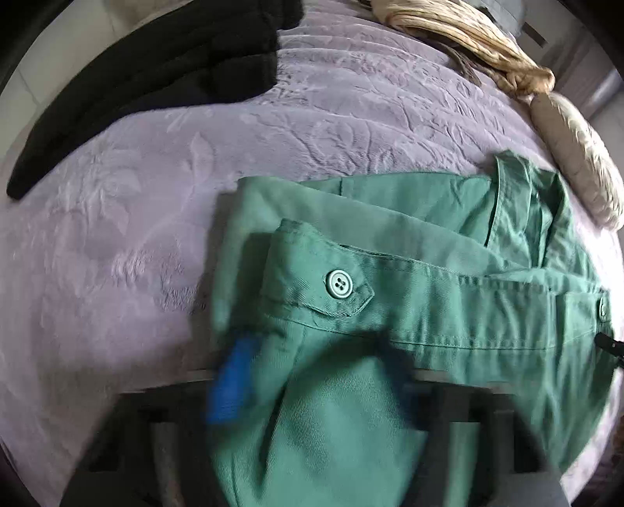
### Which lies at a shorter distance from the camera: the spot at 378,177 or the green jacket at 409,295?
Looks like the green jacket at 409,295.

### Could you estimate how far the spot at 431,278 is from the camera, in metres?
Close to 0.126m.

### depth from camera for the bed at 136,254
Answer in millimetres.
That's 123mm.

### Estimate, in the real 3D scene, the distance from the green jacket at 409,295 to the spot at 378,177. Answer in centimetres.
They're about 8.5cm apart.

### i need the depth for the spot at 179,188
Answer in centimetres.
Depth: 13.9cm.

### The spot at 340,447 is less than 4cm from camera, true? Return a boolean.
False

